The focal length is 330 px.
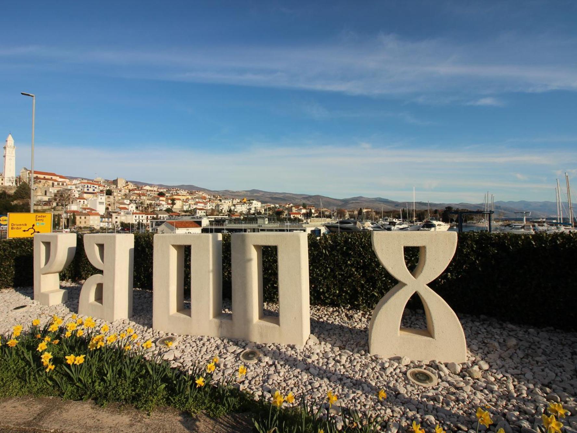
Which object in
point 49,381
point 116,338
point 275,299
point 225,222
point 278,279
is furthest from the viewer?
point 225,222

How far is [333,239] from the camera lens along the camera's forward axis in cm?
751

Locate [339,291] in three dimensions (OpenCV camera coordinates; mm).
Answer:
(1147, 1684, 7432)

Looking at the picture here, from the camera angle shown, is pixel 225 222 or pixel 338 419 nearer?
pixel 338 419

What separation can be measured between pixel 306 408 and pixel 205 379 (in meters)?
1.44

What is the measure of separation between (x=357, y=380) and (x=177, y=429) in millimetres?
2375

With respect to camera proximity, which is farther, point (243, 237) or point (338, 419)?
point (243, 237)

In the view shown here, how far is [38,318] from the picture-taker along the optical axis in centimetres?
728

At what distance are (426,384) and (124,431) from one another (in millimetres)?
3689

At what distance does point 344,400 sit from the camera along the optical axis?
159 inches

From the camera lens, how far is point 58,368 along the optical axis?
450 cm

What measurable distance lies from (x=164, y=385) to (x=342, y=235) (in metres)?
4.78

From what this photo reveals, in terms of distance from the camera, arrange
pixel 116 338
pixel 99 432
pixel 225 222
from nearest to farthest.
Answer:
pixel 99 432
pixel 116 338
pixel 225 222

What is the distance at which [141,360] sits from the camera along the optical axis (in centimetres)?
473

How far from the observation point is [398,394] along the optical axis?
421 centimetres

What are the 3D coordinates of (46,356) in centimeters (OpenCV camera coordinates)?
(-321, 185, 432)

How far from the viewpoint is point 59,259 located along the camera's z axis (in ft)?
27.2

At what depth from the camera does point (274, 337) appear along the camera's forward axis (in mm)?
5752

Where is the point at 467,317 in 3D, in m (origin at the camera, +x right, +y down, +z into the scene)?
(3.60, 2.05, 6.74)

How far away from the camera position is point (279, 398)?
10.7 feet

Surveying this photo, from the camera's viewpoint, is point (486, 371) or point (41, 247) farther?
point (41, 247)

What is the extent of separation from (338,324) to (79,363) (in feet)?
14.7

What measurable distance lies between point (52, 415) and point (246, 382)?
2253 mm
